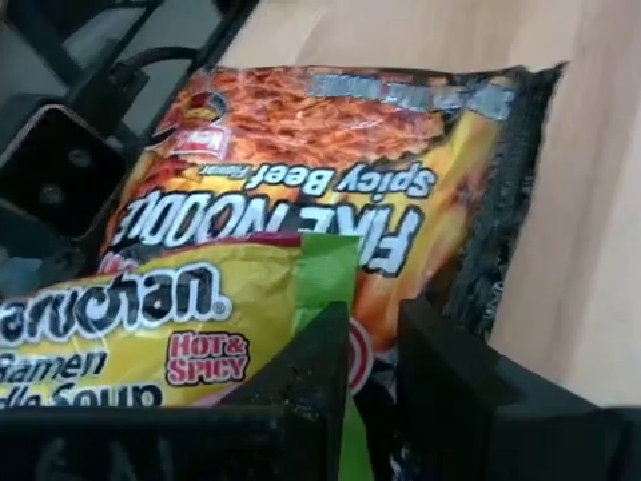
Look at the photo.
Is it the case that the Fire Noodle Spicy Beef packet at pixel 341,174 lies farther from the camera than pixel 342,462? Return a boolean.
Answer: true
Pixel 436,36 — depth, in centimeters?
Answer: It's roughly 18.8 cm from the lens.
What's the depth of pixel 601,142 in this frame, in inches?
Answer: I'd say 5.6 in.
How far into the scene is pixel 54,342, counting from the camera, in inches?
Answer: 4.5 in or so.
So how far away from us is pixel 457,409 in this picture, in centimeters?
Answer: Its depth is about 6.8 cm.
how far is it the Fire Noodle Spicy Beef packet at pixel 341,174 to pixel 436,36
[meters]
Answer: Around 0.110 m.
